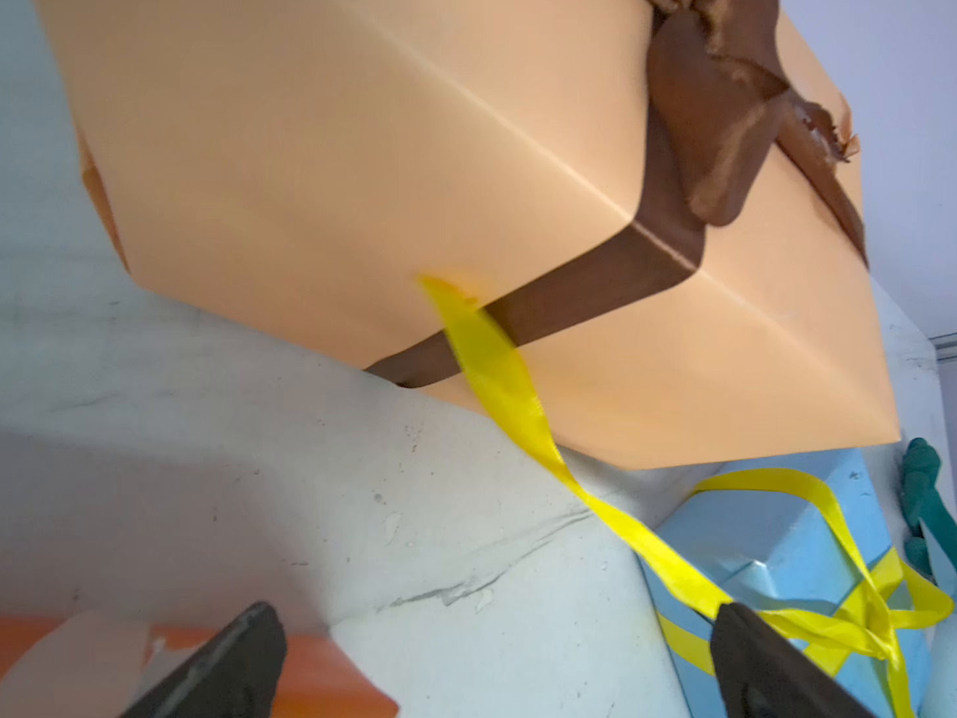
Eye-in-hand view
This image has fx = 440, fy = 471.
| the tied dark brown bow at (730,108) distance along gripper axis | 4.1 centimeters |
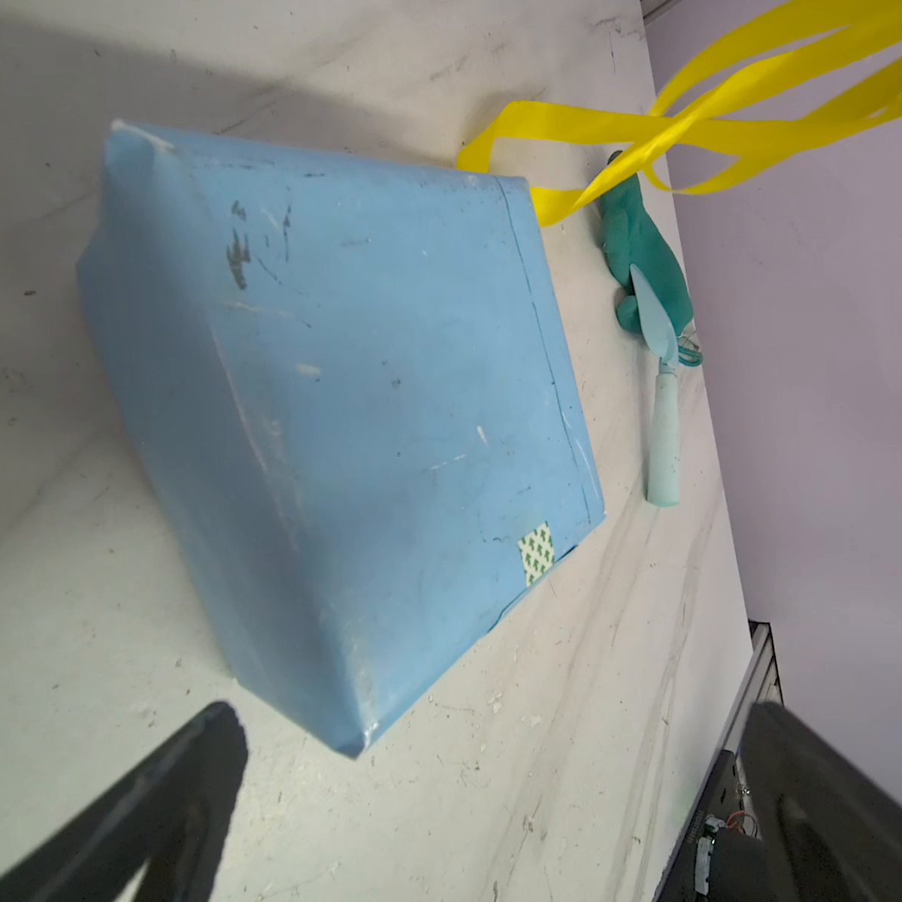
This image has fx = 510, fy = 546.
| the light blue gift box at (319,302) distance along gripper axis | 5.9 centimeters |
